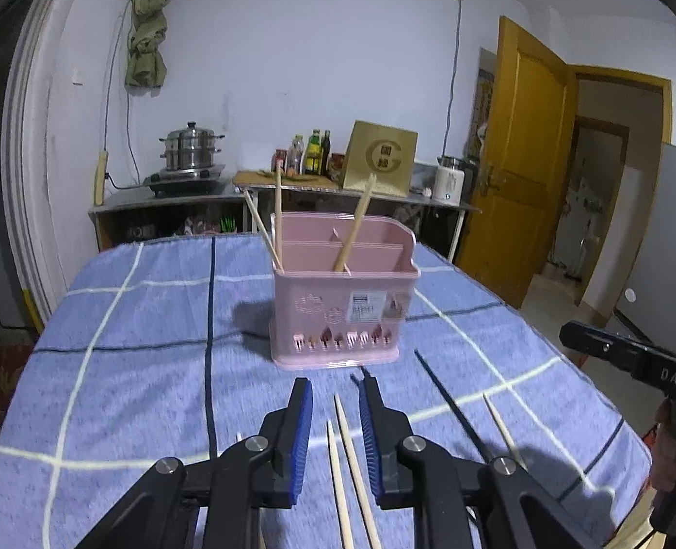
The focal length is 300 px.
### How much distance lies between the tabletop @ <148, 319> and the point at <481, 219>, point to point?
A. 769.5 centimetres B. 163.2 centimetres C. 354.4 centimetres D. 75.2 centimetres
B.

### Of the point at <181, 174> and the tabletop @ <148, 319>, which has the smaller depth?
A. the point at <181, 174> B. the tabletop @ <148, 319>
B.

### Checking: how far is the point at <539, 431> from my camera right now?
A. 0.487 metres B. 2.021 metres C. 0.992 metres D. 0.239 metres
D.

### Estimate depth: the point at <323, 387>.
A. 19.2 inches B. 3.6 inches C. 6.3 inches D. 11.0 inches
D.

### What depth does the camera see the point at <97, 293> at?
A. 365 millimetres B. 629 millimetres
A.

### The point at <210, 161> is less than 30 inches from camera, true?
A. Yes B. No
B.

